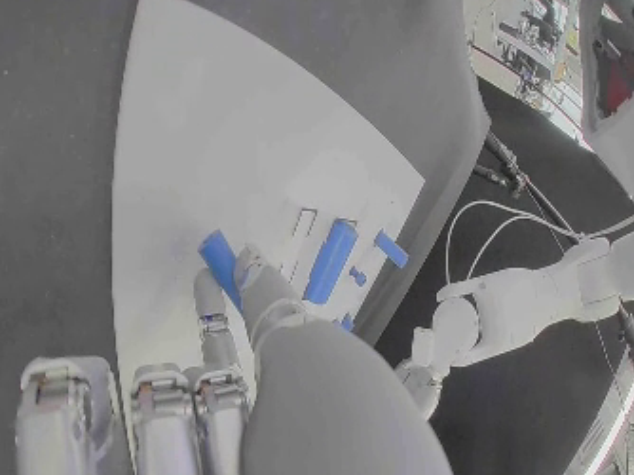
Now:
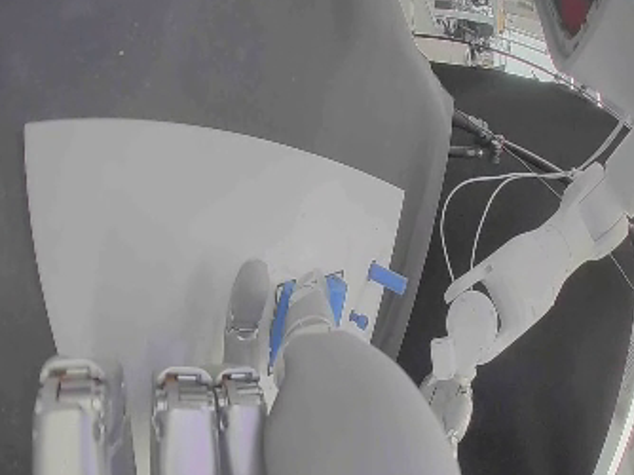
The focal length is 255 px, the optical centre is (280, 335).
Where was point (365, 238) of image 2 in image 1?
[381, 206]
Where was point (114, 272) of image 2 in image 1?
[188, 144]
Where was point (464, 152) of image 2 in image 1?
[488, 175]
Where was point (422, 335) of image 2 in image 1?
[409, 319]
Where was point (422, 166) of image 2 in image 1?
[446, 166]
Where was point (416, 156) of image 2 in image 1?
[443, 155]
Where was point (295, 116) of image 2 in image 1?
[353, 79]
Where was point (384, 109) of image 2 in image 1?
[426, 102]
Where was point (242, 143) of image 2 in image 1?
[308, 83]
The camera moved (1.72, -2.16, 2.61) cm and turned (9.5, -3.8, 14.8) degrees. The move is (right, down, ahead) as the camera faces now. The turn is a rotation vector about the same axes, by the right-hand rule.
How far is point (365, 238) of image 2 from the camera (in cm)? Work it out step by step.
Same point in image 1: (381, 206)
Lens distortion: too large to triangulate
Estimated depth ≈ 26.6 cm
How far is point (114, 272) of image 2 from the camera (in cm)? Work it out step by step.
Same point in image 1: (188, 144)
Lens distortion: too large to triangulate
Estimated depth ≈ 9.3 cm
